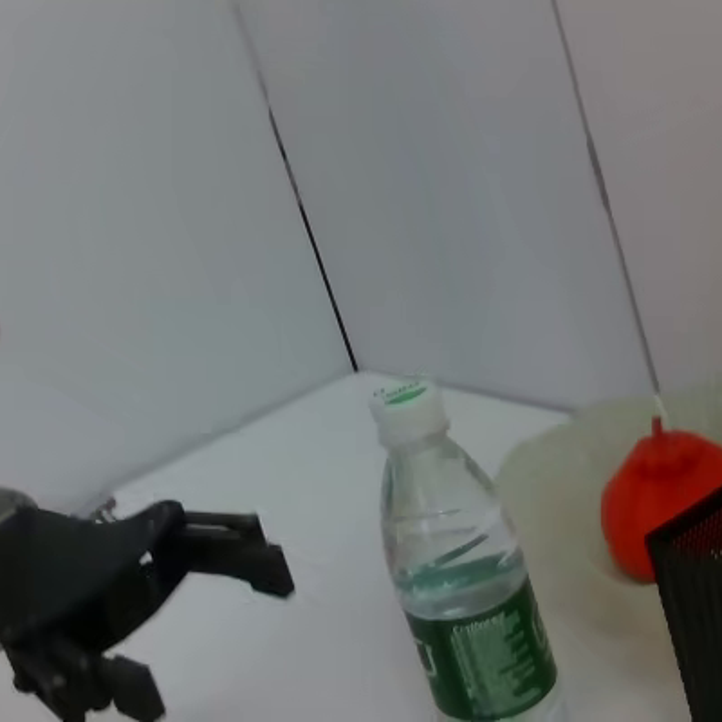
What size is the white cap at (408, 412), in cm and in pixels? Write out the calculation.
Actual size: about 3.0 cm
Edge pixels: (376, 421), (442, 403)
Size in pixels = sqrt((442 - 376)^2 + (421 - 403)^2) = 68 px
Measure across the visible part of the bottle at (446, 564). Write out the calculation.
Actual size: about 5.7 cm
Edge pixels: (394, 582), (517, 541)
Size in pixels = sqrt((517 - 394)^2 + (582 - 541)^2) = 130 px
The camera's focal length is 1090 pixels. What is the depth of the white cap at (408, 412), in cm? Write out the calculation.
Distance from the camera = focal length * actual size / size in pixels = 1090 * 3.0 / 68 = 48.1 cm
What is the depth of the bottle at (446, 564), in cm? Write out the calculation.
Distance from the camera = focal length * actual size / size in pixels = 1090 * 5.7 / 130 = 47.8 cm
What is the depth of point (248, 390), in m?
1.06
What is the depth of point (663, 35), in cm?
63.3
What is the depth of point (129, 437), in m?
1.01
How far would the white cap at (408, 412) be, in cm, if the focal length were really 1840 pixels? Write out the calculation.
Distance from the camera = focal length * actual size / size in pixels = 1840 * 3.0 / 68 = 81.2 cm
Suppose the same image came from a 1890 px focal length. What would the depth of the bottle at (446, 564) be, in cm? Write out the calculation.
Distance from the camera = focal length * actual size / size in pixels = 1890 * 5.7 / 130 = 82.9 cm
